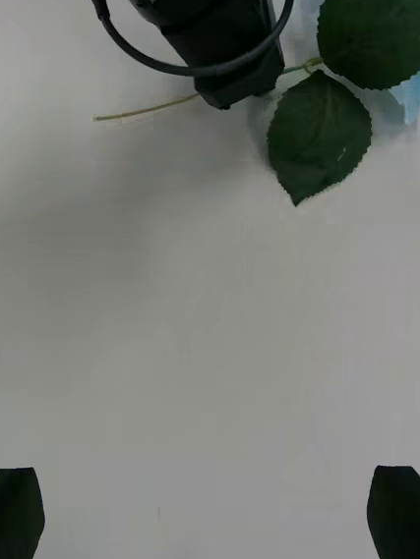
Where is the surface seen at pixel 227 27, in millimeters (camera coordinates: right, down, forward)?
(11, -159, 244)

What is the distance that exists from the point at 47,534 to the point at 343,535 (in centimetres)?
22.8

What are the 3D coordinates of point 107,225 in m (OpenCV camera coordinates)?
(-0.094, -0.050, 0.352)

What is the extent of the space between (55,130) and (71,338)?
8.30 inches

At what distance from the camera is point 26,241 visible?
35.9cm

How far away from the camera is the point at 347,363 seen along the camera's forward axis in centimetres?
30.1

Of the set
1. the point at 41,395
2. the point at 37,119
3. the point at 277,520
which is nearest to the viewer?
the point at 277,520

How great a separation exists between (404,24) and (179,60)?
0.660ft

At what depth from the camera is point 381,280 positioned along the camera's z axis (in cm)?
31.3

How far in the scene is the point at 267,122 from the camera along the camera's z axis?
0.357m

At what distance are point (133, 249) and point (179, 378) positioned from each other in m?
0.121

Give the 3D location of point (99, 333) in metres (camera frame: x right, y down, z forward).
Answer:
(-0.095, 0.047, 0.330)

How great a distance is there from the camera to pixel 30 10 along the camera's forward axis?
42.4 centimetres

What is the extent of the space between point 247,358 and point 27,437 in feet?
0.651

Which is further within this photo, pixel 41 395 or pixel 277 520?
pixel 41 395

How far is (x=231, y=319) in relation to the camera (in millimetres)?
320

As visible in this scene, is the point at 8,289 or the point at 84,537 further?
the point at 8,289

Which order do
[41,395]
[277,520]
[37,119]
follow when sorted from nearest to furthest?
[277,520] → [41,395] → [37,119]

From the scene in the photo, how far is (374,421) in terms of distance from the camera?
29.0cm

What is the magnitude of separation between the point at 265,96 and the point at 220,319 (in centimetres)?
21.2

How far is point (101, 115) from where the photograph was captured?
38.0 centimetres

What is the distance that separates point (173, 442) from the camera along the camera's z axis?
0.303 m
